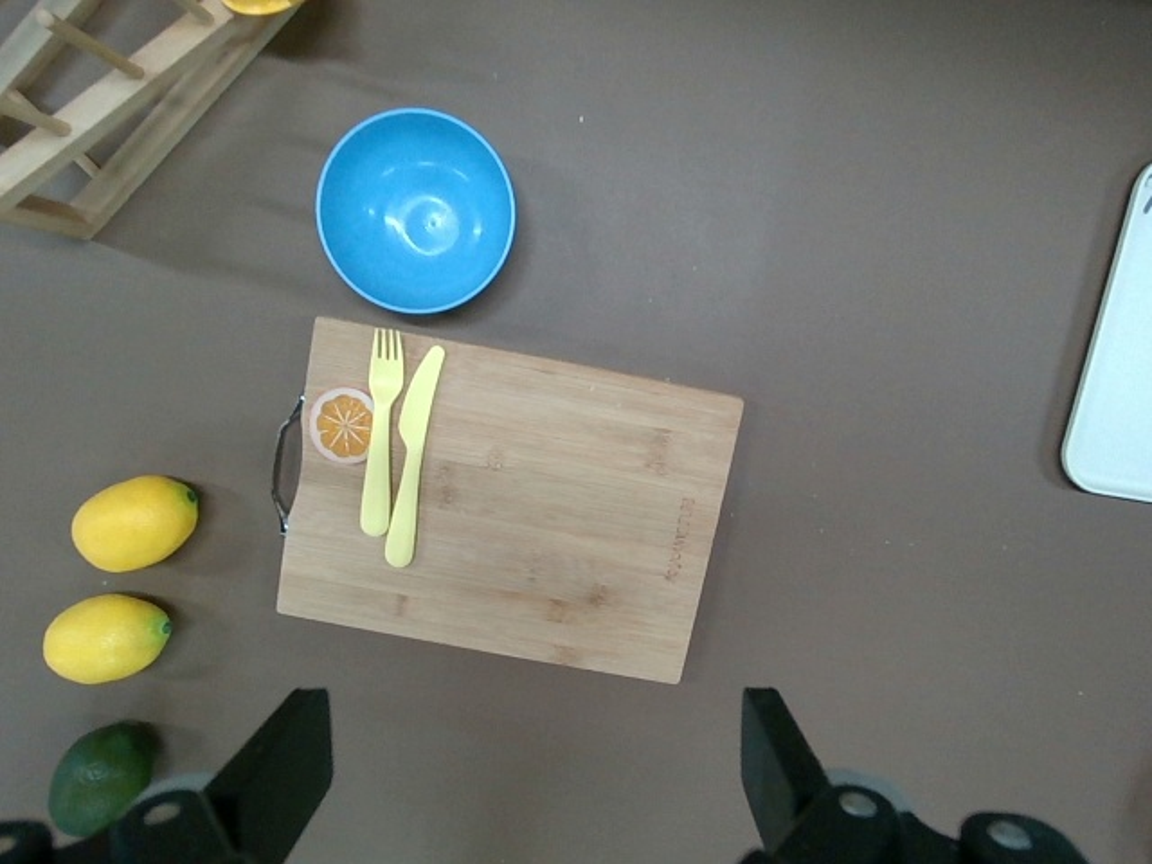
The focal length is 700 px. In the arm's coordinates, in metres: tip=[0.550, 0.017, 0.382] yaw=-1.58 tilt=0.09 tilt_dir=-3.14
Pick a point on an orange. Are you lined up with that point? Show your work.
Orange: pixel (342, 413)
Where the gripper would land: (567, 433)
Gap right in the image ≈ -0.169 m
Gap up in the image ≈ 0.018 m
Image right, in the arm's axes = (cos(yaw), sin(yaw)) = (cos(-1.58), sin(-1.58)) = (-0.009, -1.000)
Image up, in the arm's axes = (-sin(yaw), cos(yaw)) = (1.000, -0.009)
Move = gap right × image right + gap up × image up = -0.169 × (-0.009, -1.000) + 0.018 × (1.000, -0.009) = (0.020, 0.169) m
Target = tip + move = (0.550, 0.017) + (0.020, 0.169) = (0.570, 0.186) m
Distance to move = √(0.020² + 0.169²) = 0.170 m
Lined up (within 0.02 m)? 0.170 ≥ 0.02, so no
